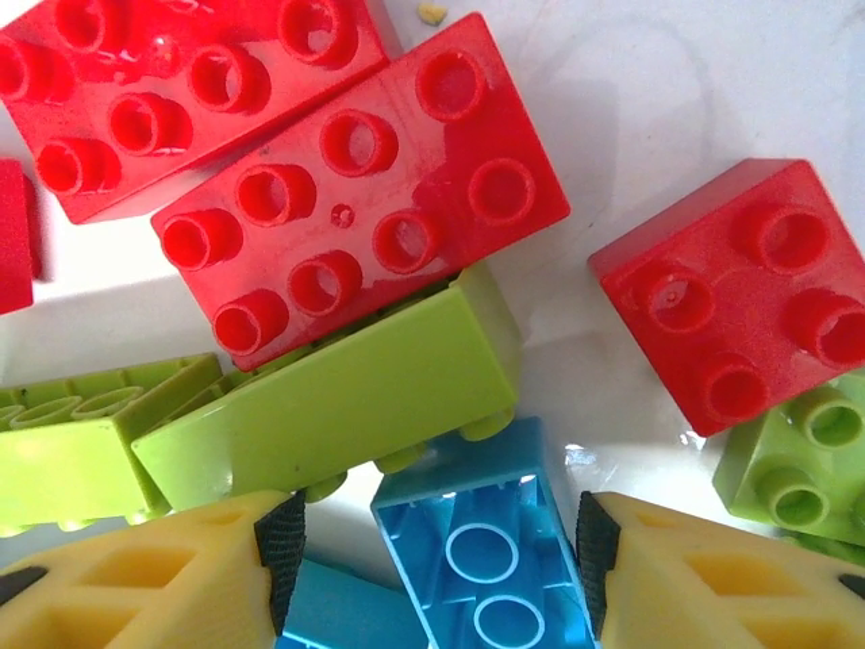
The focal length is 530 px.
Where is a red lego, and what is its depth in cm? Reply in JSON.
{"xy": [737, 287], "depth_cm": 7.7}
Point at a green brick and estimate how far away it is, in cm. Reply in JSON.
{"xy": [73, 472], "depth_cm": 9.3}
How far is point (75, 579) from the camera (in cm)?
6.1
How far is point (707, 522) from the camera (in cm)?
7.7
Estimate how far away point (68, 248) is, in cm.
11.5
